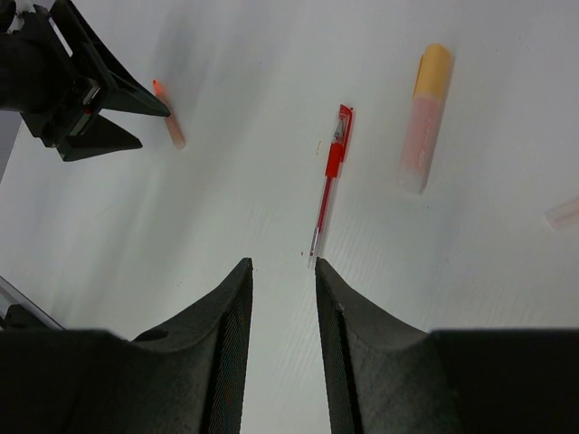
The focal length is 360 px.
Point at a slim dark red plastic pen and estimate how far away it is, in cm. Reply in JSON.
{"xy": [338, 146], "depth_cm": 30.9}
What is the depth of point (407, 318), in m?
0.270
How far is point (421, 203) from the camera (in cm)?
27.8
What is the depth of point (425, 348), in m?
0.039
